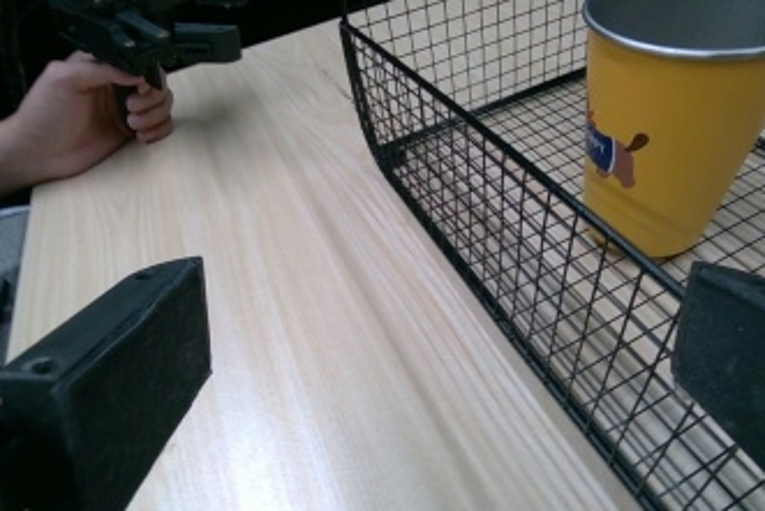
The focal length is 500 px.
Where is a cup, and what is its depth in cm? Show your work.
Location: (689, 112)
Edges: (588, 31), (757, 136)
Size in pixels = √((757 - 588)² + (136 - 31)²) = 199 px
Real size ≈ 7.8 cm
Depth = focal length × real size / size in pixels = 500 × 7.8 / 199 = 19.6 cm
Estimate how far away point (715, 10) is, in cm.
22.4
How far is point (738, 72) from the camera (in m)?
0.170
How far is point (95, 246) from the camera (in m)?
0.337
